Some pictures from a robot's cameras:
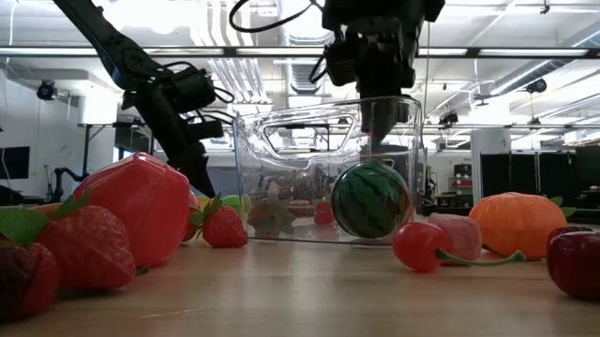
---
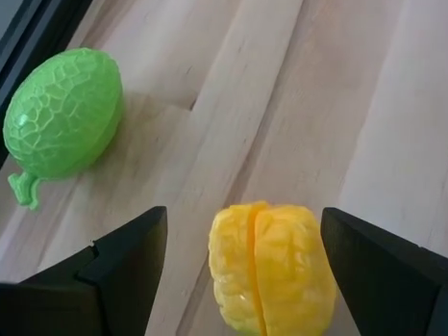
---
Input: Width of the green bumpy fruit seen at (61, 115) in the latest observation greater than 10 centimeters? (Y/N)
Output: N
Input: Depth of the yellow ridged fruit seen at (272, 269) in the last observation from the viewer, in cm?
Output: 11.1 centimeters
